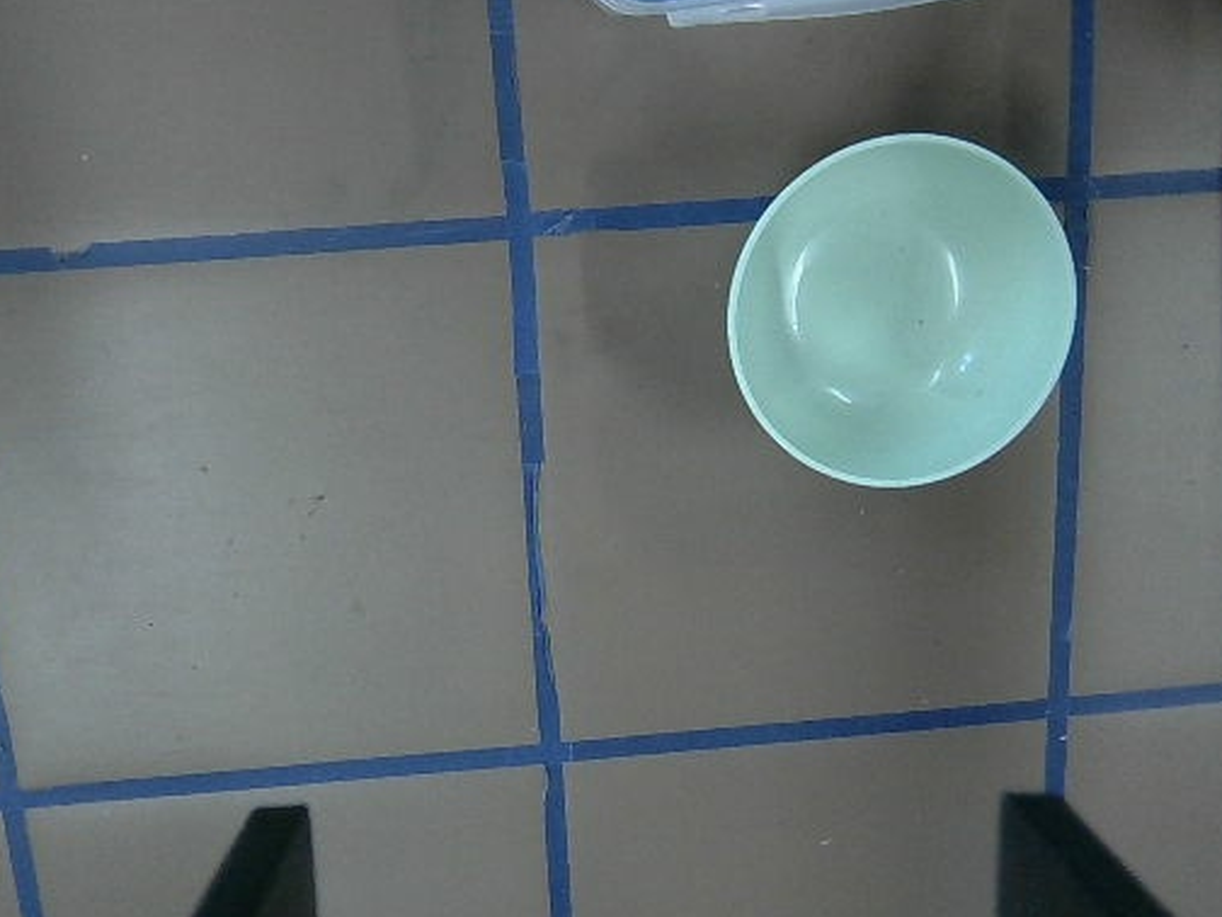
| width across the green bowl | 13.5 centimetres |
